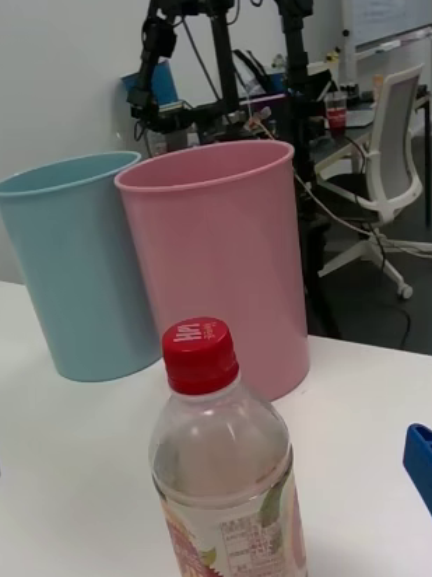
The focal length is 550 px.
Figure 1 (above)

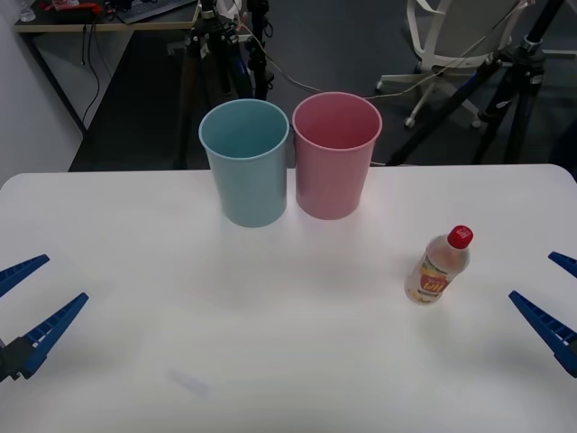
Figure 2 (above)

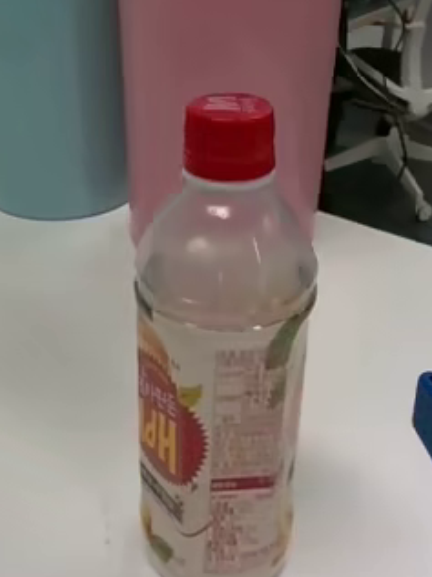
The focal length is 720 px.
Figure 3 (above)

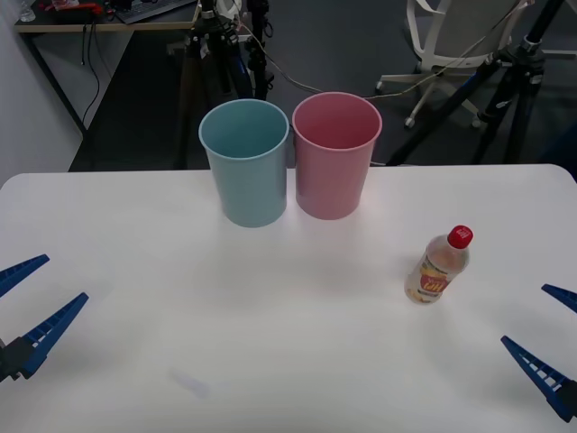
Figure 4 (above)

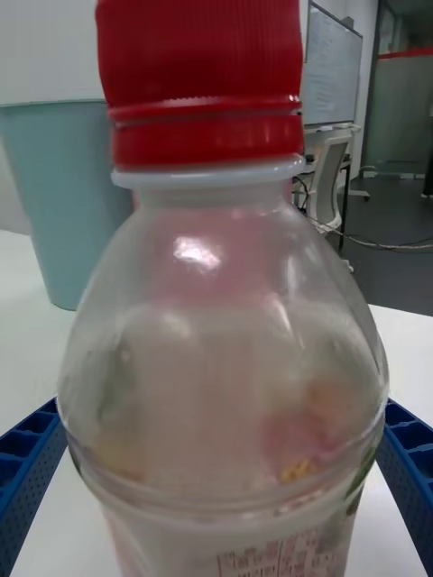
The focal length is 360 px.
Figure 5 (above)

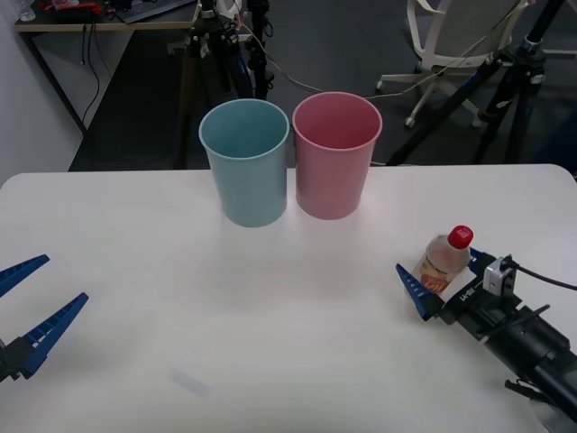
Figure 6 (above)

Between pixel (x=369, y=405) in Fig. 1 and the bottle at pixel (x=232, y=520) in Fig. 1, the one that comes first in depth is the bottle at pixel (x=232, y=520) in Fig. 1.
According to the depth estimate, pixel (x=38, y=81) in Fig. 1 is 184 centimeters from the camera.
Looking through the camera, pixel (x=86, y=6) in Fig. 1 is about 197 centimeters away.
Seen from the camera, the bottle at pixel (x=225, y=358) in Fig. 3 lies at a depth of 25 centimeters.
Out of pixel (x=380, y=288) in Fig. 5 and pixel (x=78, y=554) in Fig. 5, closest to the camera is pixel (x=78, y=554) in Fig. 5.
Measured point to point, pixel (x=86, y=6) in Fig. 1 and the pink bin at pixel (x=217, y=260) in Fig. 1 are 187 centimeters apart.
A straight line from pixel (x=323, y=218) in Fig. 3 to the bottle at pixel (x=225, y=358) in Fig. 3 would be 39 centimeters long.
